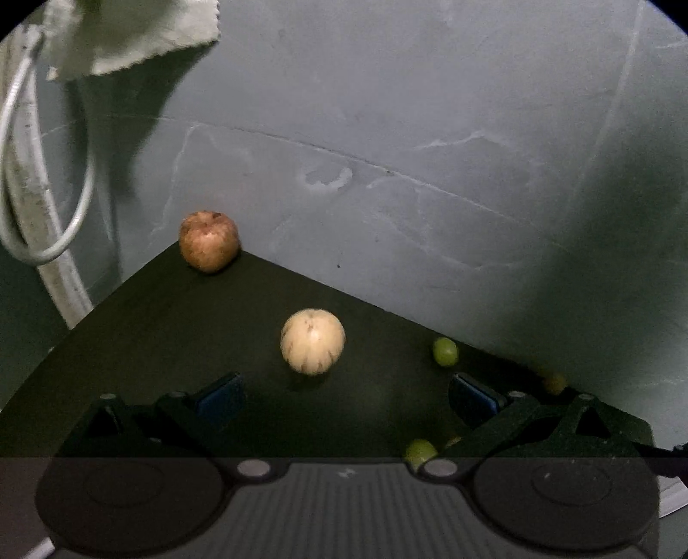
Input: In pixel coordinates with the origin at the top-left and y increasing downward, which has the smaller y value: the cream striped fruit at <312, 341> or the reddish-brown apple?
Output: The reddish-brown apple.
Input: Does moving the cream striped fruit at <312, 341> a short way to the right in the image take it farther from the reddish-brown apple?
Output: Yes.
Input: In this photo, which way should my eyes move to go from the cream striped fruit at <312, 341> to the reddish-brown apple, right or left?
Output: Left.
